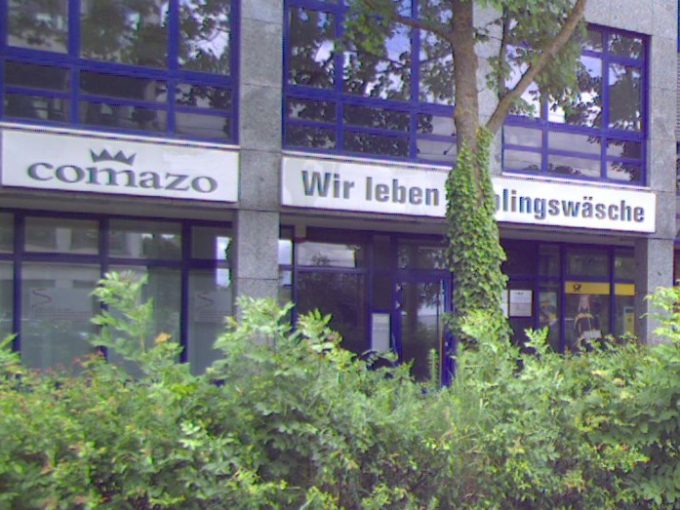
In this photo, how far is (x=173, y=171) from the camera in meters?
14.7

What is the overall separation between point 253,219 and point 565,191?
5.40m

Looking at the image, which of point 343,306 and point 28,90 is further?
point 343,306

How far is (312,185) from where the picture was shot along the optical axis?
15.3m

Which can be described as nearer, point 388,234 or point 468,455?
point 468,455

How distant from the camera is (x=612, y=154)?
17.4 meters

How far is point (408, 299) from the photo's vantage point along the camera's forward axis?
22.3 m

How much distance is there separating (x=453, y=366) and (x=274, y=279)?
12.7 meters

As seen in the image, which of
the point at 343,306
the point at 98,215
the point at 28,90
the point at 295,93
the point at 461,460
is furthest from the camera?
the point at 343,306

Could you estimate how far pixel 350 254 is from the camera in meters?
18.3

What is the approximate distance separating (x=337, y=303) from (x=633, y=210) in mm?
5736

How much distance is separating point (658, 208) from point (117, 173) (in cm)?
940

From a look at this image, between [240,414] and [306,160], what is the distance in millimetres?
10127

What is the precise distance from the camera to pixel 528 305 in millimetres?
19475

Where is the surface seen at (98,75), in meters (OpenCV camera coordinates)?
(-3.23, -2.37, 14.70)

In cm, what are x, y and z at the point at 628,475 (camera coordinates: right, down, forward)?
(192, 142, 616)

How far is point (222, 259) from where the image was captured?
17.7 meters

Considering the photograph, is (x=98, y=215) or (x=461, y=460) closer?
(x=461, y=460)

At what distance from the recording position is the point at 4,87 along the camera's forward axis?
1442cm

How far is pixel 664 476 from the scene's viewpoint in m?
6.05

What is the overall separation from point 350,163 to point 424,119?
169 centimetres

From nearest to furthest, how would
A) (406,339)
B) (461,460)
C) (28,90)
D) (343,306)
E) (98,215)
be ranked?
(461,460) → (28,90) → (98,215) → (343,306) → (406,339)

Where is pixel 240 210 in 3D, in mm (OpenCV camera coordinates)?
(-1396, -632, 15167)
